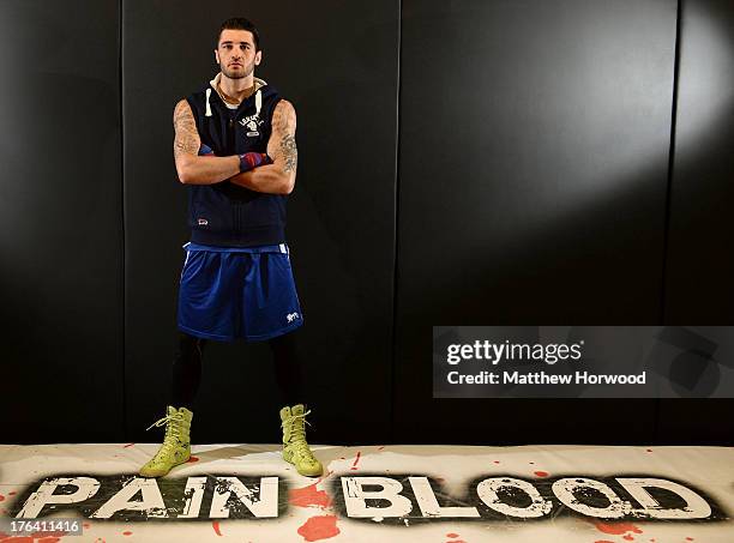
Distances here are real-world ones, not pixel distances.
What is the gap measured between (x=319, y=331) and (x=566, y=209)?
115 centimetres

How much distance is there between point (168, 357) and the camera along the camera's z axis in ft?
10.4

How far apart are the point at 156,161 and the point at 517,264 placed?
1.54m

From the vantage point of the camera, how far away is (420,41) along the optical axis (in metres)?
3.06

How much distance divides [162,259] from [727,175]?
7.75 feet

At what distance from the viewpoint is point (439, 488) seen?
2.75 m

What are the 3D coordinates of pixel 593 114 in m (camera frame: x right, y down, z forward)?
(0.93, -0.65, 3.14)

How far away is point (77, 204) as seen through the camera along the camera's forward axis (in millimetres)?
3072

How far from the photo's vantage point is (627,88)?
3135 mm

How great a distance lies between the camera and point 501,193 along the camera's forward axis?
3.16 metres

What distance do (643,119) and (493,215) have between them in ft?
2.41

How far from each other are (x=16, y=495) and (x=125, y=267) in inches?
37.3

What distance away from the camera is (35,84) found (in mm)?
3010

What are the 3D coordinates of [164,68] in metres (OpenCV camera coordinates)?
(-0.80, -0.80, 3.01)

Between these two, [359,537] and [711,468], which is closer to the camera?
[359,537]

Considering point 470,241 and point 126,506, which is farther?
point 470,241

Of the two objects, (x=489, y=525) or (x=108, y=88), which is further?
(x=108, y=88)

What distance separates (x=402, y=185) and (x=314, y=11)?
77 centimetres

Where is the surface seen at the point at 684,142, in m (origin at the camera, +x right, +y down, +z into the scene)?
(1.32, -0.54, 3.17)

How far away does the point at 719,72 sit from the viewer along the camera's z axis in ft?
10.3

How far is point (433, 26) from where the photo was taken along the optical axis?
3057 mm
